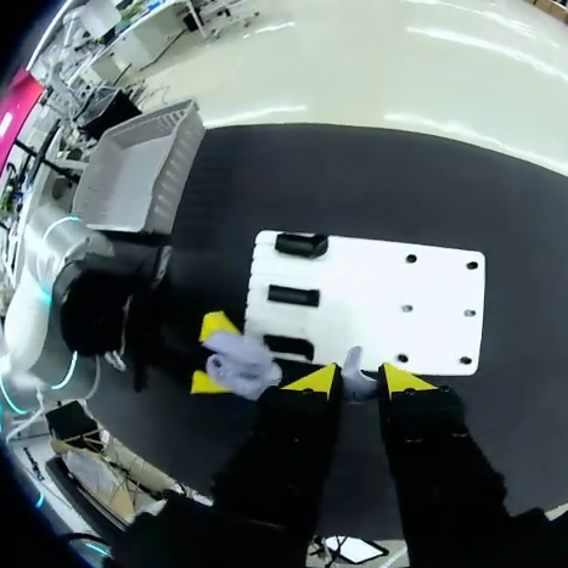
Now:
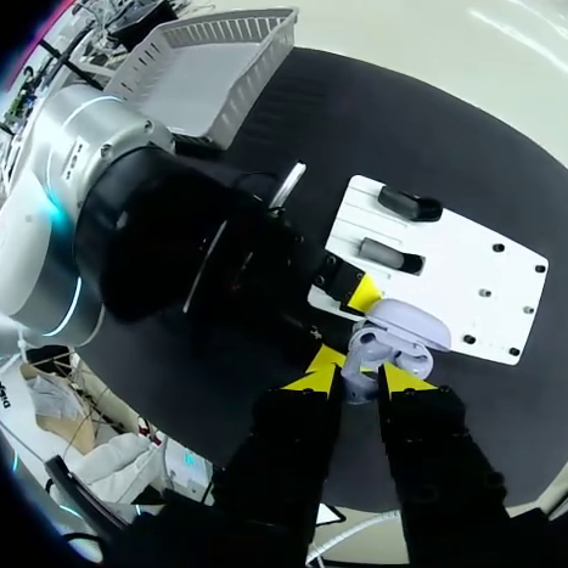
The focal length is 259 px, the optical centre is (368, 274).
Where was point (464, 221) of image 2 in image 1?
[363, 243]
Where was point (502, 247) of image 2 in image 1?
[415, 257]
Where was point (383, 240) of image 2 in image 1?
[288, 282]
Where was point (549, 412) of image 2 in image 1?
[544, 414]
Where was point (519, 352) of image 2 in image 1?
[473, 358]
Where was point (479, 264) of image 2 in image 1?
[392, 280]
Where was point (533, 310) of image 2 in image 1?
[476, 311]
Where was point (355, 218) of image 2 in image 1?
[265, 268]
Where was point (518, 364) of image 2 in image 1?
[478, 370]
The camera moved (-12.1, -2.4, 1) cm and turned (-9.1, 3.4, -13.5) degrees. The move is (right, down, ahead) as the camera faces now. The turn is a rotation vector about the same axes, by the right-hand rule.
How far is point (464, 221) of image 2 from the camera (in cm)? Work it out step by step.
In image 1: (363, 243)
Lens distortion: small
Without the rotation = (363, 243) rotated by (9.1, -3.4, 13.5) degrees = (360, 198)
Shift in x = 360 − 464 = -104 px
Pixels from centre = 360 − 368 = -8 px
Depth = (focal length × move right − pixels from centre × move ahead) / shift = (259 × (-12.1) − (-8) × 1) / (-104) = (-3133.9 − (-8)) / (-104) = -3125.9 / (-104) = 30.1 cm
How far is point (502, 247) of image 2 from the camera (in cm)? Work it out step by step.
In image 1: (415, 257)
Lens distortion: too large to triangulate
Depth ≈ 29.1 cm
